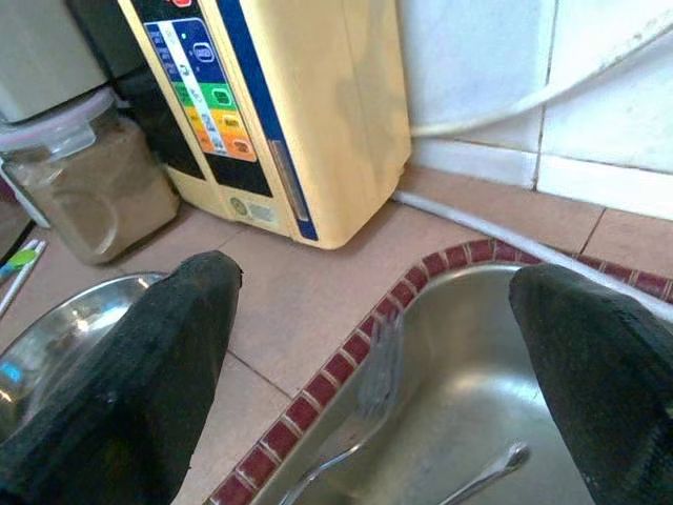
Prompt: How far away from the viewer does the metal fork at (364, 416) sit? Use a full sentence.
Response: From the viewpoint of this photo, the metal fork at (364, 416) is 308 mm away.

Prompt: Can you see whether pixel (618, 117) or pixel (73, 19) is farther from the camera? Use a full sentence.
Response: Between pixel (618, 117) and pixel (73, 19), the one lying at greater depth is pixel (73, 19).

Prompt: How far from the camera would you say pixel (593, 440) is? Use a full sentence.
Response: Pixel (593, 440) lies at roughly 71 mm from the camera.

Prompt: Give the depth of pixel (157, 88) relative to the camera. Use a full sentence.
Response: The camera is separated from pixel (157, 88) by 334 mm.

Prompt: Pixel (312, 15) is how far from the camera? Use a full sentence.
Response: The depth of pixel (312, 15) is 251 mm.

Prompt: How much further from the lens than pixel (144, 345) is pixel (317, 450)? Use a full sentence.
Response: Relative to pixel (144, 345), pixel (317, 450) is further back by 209 mm.

Prompt: Distance, the metal fork at (364, 416) to pixel (312, 15)? Use a full sentence.
Response: Measured in 3D, the distance from the metal fork at (364, 416) to pixel (312, 15) is 274 mm.

Prompt: Length of the straight line joining pixel (157, 88) and pixel (618, 117)? Use a full sentence.
Response: The direct distance between pixel (157, 88) and pixel (618, 117) works out to 350 mm.

